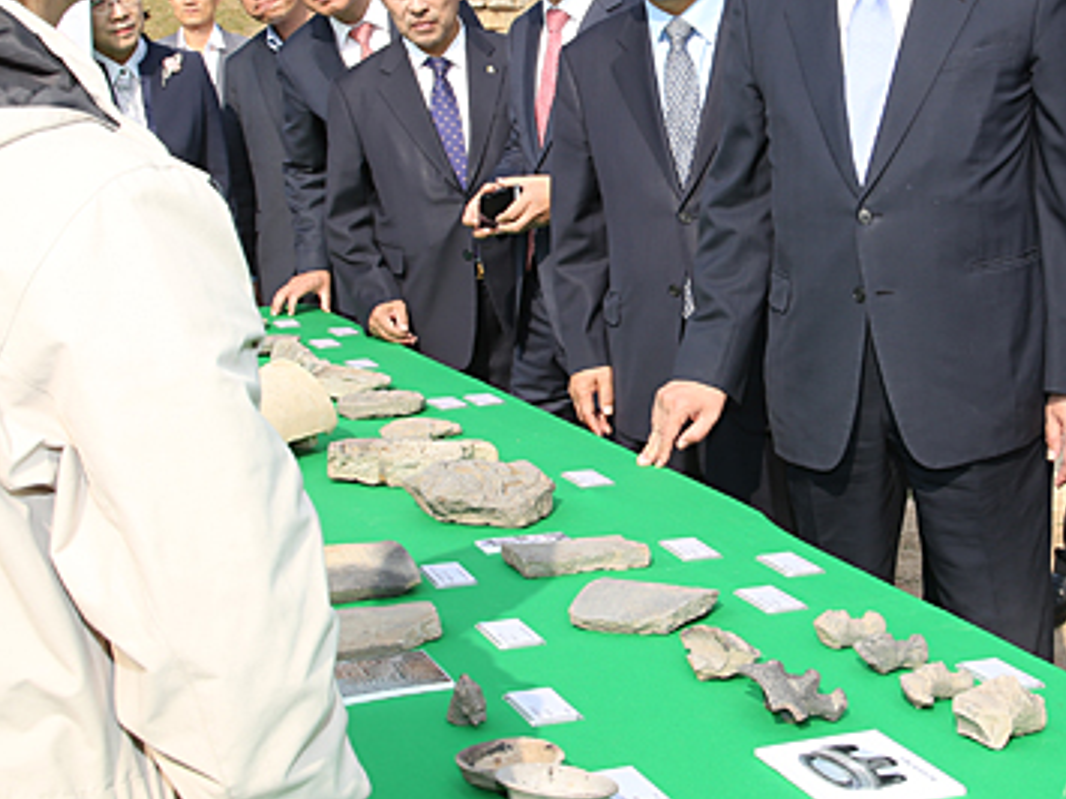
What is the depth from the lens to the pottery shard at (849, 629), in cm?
203.5
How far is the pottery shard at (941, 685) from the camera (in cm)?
184.1
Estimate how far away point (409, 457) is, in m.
2.965
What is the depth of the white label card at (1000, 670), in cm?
192.7
